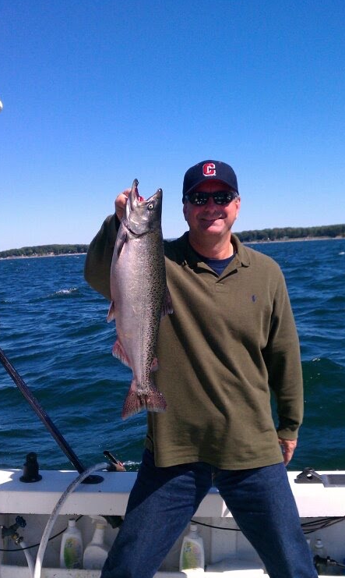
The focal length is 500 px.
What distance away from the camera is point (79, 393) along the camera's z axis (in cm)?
918

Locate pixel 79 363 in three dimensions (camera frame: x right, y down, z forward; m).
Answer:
(-2.12, 1.68, 11.20)

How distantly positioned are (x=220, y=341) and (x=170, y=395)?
0.41 meters

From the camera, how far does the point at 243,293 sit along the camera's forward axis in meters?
2.80

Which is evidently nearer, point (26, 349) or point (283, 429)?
point (283, 429)

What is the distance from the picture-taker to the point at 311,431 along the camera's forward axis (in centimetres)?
723

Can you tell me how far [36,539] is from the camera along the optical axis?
3.45 meters

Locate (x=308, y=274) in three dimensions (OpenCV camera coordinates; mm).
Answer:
(8074, -833, 29625)

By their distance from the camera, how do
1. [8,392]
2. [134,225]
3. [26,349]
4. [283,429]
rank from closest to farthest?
[134,225] < [283,429] < [8,392] < [26,349]

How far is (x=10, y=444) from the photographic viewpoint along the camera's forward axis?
7.35 m

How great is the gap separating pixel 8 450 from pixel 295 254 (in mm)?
60183

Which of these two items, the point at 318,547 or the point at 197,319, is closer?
the point at 197,319

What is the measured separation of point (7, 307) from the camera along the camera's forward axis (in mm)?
21267

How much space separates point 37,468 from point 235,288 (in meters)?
1.94

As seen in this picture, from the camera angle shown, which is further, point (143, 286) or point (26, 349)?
point (26, 349)

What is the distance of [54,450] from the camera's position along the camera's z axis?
278 inches

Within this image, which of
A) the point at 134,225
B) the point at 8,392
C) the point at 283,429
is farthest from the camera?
the point at 8,392

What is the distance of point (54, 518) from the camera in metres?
3.01

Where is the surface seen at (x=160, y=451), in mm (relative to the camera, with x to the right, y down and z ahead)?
(-69, 896, 2728)

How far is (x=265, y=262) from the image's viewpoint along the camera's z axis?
2.95 m

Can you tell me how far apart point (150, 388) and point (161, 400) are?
0.09 m

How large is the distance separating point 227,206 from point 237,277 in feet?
1.34

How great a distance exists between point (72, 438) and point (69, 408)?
4.18 feet
